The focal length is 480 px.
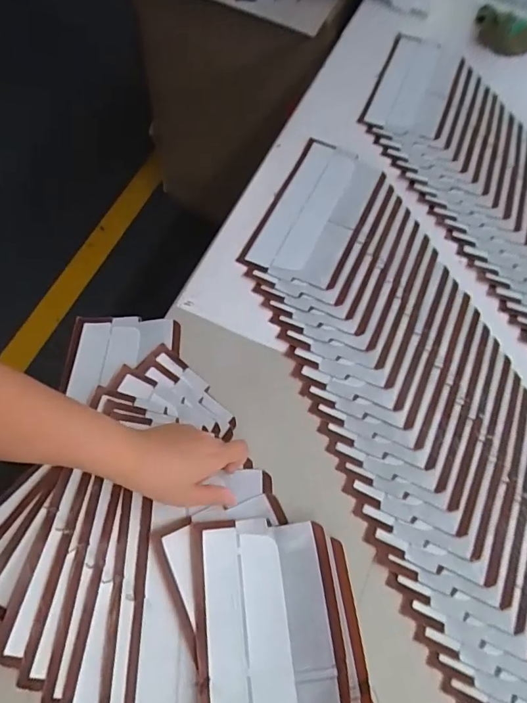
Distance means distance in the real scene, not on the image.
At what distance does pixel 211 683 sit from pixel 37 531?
20.3cm

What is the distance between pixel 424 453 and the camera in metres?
0.497

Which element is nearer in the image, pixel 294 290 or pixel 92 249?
pixel 294 290

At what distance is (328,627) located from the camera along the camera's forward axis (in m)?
0.409

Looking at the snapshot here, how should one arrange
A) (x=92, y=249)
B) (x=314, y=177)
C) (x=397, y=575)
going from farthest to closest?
1. (x=92, y=249)
2. (x=314, y=177)
3. (x=397, y=575)

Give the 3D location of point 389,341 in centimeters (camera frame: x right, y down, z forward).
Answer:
(14.6, -1.1, 54.9)

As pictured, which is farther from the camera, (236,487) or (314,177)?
(314,177)

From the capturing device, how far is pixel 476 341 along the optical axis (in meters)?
0.566

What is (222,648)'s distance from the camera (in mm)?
409

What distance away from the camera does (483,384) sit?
0.541m

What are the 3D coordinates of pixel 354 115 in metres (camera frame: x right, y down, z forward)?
(0.136, -0.353, 0.711)

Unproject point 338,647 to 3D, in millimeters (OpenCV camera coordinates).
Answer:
(63, 248, 400)

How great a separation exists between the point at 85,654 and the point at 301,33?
3.253 feet

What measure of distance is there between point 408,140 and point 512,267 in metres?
0.241

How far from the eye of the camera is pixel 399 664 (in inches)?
16.85

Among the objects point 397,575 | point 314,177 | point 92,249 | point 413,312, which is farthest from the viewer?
point 92,249

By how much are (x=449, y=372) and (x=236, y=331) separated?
0.810 feet

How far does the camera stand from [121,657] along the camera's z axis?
0.406 meters

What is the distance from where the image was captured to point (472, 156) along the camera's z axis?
68.9 centimetres

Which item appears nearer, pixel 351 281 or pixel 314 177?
pixel 351 281

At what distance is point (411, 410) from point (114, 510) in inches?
12.57

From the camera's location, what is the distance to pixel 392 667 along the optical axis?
0.427m

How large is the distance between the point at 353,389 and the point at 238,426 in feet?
0.439
